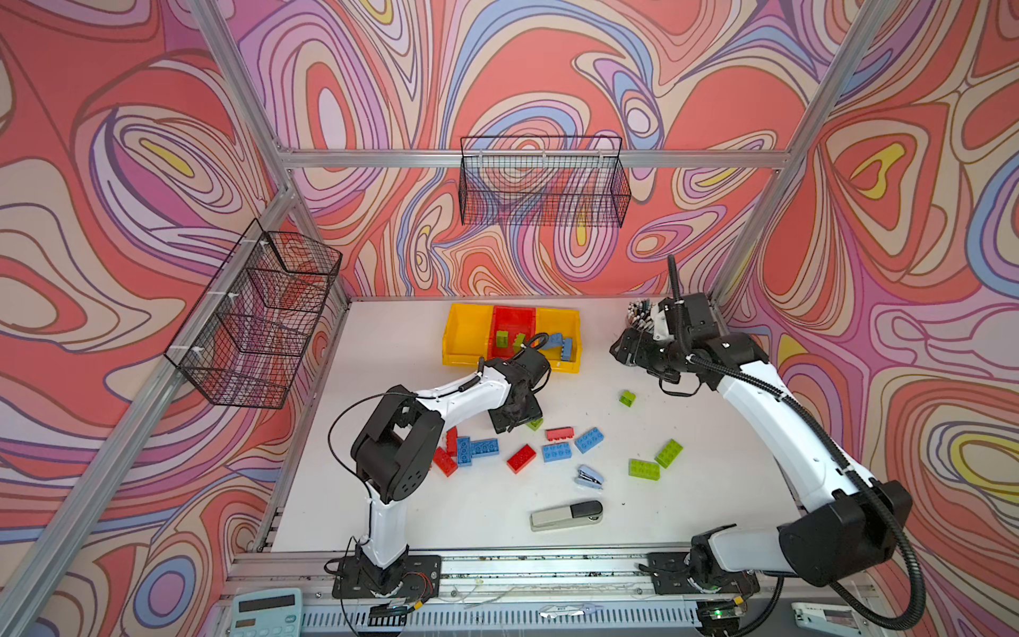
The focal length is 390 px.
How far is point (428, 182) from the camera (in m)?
1.000
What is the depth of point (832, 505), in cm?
40.0
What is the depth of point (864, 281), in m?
0.746
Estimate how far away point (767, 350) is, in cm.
103.1
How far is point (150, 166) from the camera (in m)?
0.608
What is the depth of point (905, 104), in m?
0.673
